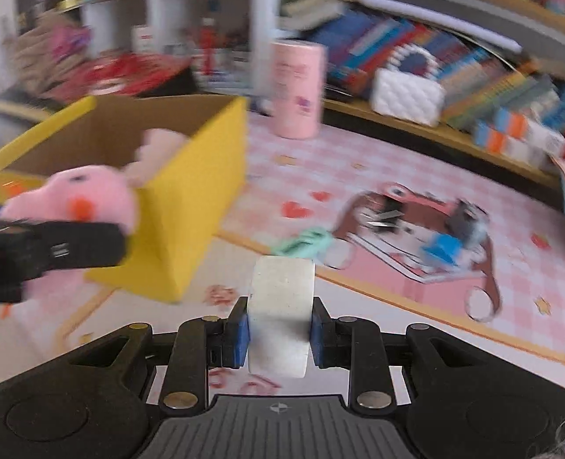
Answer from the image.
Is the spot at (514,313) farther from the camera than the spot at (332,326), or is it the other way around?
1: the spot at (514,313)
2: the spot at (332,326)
1
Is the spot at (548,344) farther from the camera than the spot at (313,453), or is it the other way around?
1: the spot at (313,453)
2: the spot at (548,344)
2
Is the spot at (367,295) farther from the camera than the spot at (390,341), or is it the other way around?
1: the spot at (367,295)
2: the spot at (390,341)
1
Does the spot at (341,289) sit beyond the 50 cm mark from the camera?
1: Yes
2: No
2
